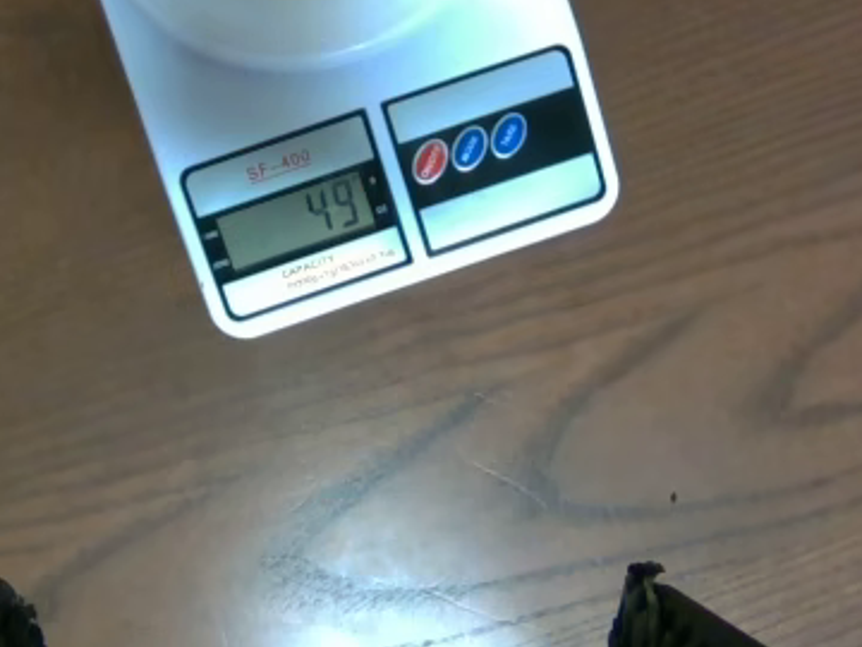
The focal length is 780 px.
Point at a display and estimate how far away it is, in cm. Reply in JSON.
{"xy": [317, 214], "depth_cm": 27.1}
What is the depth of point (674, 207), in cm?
28.9
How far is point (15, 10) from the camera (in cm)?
28.5
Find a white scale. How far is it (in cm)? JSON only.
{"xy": [377, 135], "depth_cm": 26.7}
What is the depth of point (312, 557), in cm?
29.2
